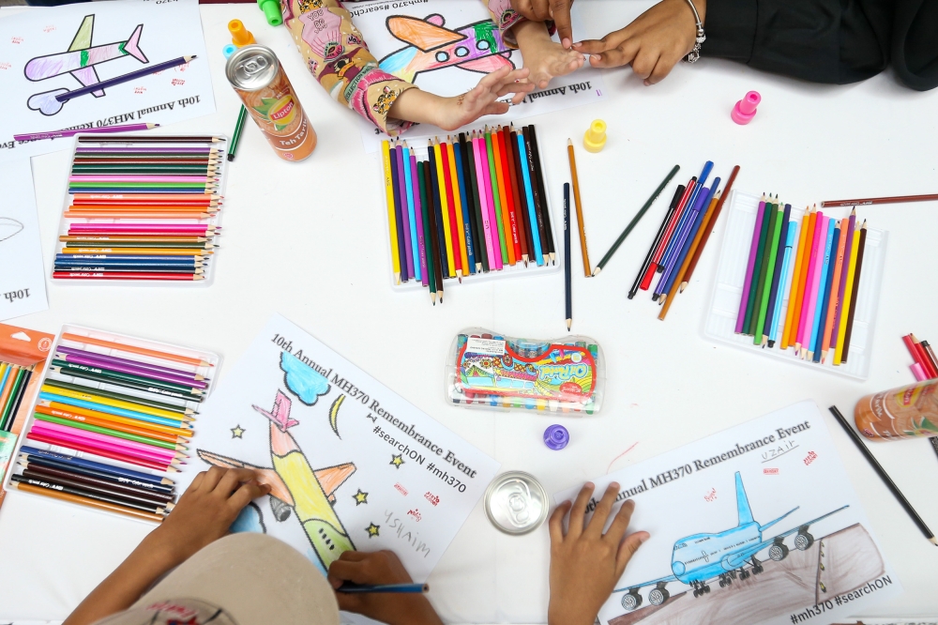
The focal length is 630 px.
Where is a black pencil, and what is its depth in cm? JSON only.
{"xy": [567, 253], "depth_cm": 75.3}
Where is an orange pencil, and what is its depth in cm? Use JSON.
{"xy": [135, 349], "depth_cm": 73.6}
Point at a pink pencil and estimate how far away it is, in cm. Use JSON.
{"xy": [97, 442], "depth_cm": 71.0}
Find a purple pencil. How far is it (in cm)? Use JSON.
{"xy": [136, 371], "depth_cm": 72.7}
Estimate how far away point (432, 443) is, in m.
0.70
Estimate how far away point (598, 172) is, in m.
0.79
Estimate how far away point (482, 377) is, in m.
0.71
